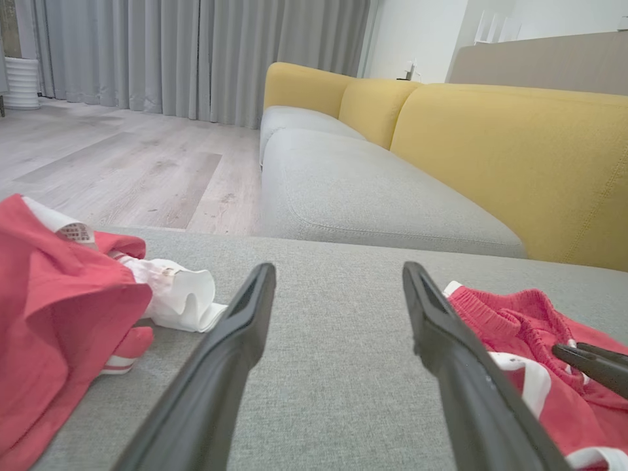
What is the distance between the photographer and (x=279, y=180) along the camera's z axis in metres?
0.813

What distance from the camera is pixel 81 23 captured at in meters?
2.883

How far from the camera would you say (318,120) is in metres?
1.967

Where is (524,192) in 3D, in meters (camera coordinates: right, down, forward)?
(0.522, -0.108, 0.754)

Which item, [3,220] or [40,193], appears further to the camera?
[40,193]

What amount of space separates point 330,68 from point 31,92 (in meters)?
2.514

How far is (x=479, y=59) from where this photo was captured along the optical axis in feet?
4.830

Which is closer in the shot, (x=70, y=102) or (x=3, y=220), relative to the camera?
(x=3, y=220)

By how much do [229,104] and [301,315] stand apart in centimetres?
347.6

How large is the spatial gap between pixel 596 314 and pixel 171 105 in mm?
3660

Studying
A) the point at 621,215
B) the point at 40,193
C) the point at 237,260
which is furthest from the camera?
the point at 40,193

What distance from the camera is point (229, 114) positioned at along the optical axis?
337.7cm

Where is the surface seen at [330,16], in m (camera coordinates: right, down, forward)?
(0.165, -2.127, 3.143)

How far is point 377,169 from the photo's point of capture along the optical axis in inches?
34.96

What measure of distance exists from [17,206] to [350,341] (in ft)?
0.702

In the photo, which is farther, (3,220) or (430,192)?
(430,192)

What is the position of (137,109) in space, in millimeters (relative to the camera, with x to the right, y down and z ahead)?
(-1694, -1214, 3219)

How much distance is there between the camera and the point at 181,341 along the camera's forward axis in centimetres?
22.2

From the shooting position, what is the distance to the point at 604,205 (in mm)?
591

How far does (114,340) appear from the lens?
0.176 m

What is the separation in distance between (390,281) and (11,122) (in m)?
2.772

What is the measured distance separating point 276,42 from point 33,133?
218.0cm

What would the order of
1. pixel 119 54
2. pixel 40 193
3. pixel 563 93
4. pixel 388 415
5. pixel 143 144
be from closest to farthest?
pixel 388 415, pixel 563 93, pixel 40 193, pixel 143 144, pixel 119 54
